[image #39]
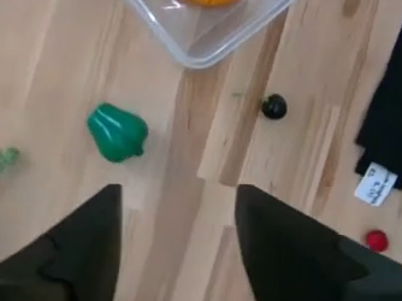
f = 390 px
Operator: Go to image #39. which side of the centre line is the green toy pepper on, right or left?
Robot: left
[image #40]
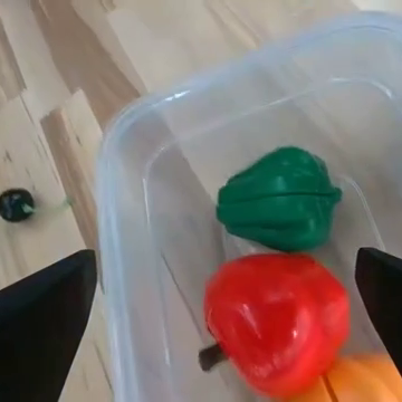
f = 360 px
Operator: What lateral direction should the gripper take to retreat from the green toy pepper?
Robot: left
